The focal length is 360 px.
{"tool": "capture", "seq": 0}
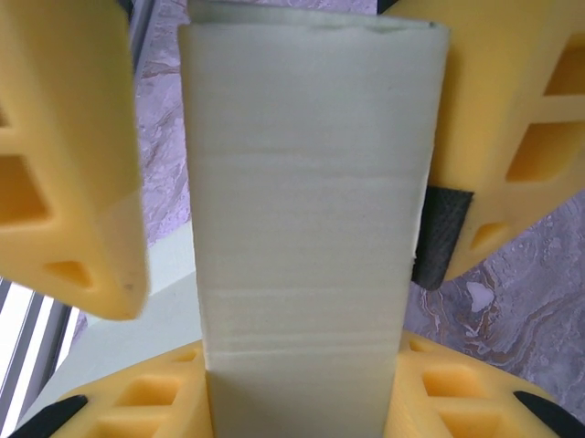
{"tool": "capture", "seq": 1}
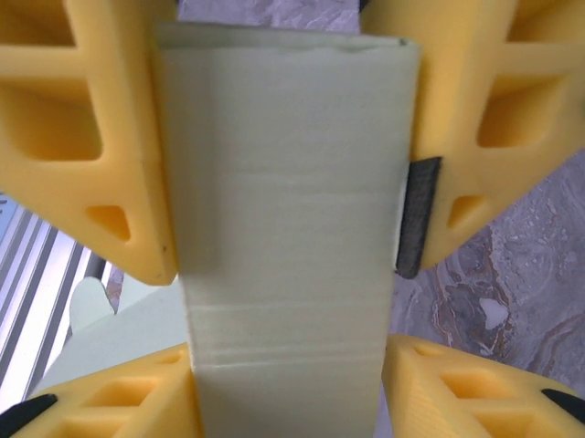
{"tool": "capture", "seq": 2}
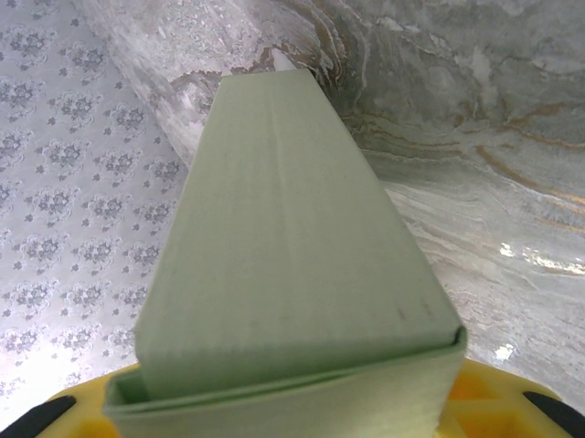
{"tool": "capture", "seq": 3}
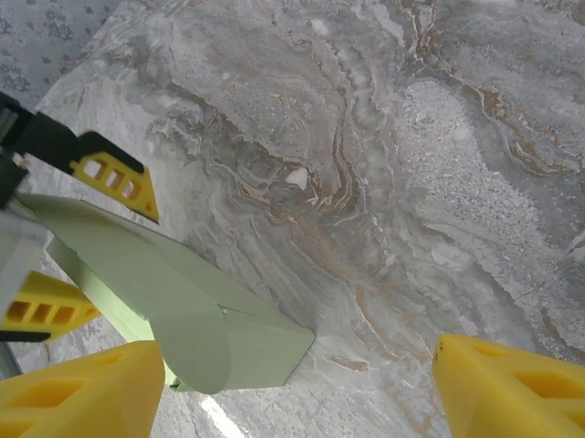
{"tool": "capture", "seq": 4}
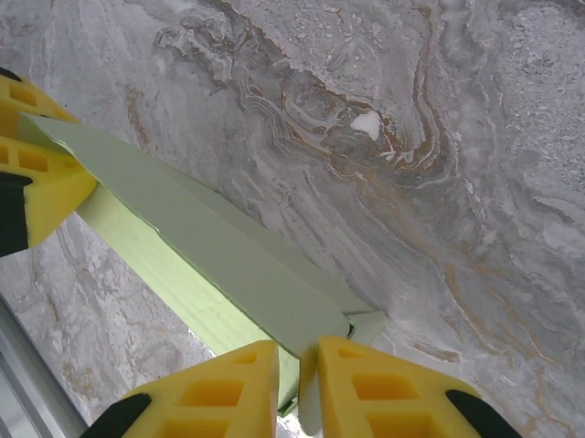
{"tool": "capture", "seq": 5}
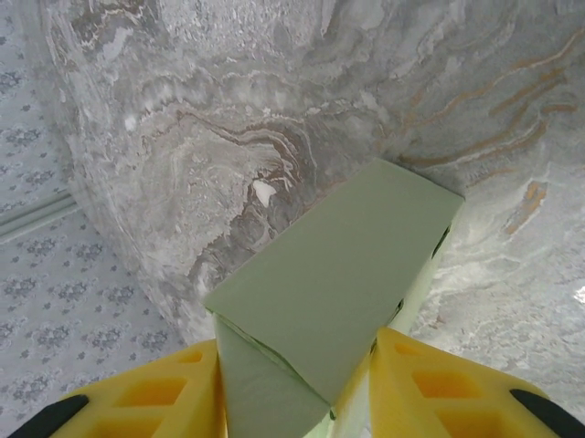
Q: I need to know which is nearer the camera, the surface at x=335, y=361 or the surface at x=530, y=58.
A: Going with the surface at x=335, y=361.
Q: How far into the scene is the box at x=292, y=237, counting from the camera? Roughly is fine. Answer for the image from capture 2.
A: Close to 0.07 m.
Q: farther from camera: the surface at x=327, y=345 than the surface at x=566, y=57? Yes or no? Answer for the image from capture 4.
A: no
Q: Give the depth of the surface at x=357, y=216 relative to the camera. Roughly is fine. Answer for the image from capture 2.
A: 0.07 m from the camera.
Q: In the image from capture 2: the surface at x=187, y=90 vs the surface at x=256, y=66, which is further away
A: The surface at x=187, y=90 lies farther out.
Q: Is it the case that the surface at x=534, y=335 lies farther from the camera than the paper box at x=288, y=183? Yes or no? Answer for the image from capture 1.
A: yes
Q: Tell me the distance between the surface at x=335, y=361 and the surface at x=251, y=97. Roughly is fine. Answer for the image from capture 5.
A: 0.16 m
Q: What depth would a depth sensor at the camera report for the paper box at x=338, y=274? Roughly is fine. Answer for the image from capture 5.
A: Around 0.10 m.
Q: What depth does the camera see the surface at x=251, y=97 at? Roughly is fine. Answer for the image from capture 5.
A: Depth: 0.20 m.
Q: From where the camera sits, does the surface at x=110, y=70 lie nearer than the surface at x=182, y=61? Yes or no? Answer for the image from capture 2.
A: no
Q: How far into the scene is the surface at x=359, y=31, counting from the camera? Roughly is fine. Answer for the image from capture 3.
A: The camera is 0.34 m from the surface at x=359, y=31.
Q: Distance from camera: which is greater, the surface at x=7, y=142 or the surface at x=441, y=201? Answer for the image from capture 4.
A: Looks like the surface at x=441, y=201.
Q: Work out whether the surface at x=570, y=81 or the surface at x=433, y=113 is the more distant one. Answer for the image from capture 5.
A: Farther: the surface at x=433, y=113
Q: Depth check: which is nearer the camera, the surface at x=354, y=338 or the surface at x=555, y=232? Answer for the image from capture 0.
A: The surface at x=354, y=338 is in front.
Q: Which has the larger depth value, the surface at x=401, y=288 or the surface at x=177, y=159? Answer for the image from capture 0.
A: The surface at x=177, y=159 is more distant.
